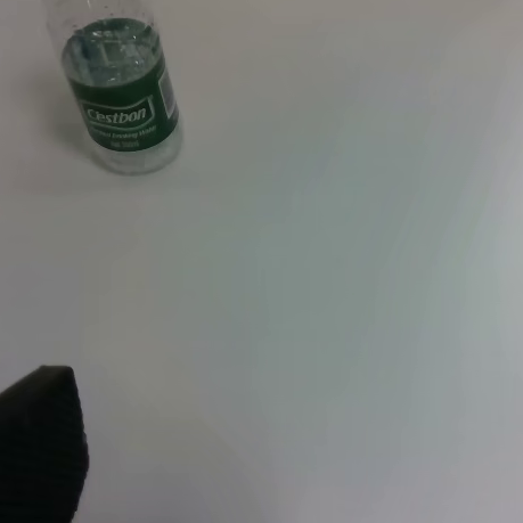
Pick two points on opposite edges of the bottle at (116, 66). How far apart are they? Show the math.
Real size ≈ 5.4 cm
Opposite edges: (68, 83), (164, 51)
Size in the image = √((164 - 68)² + (83 - 51)²) = 101 px
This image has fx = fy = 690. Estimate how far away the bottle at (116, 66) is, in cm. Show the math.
Distance = focal length × real size / size in the image = 690 × 5.4 / 101 = 36.9 cm
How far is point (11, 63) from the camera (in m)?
0.48
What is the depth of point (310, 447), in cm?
34.4
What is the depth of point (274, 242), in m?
0.42
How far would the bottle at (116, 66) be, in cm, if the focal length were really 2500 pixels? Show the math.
Distance = focal length × real size / size in the image = 2500 × 5.4 / 101 = 133.7 cm
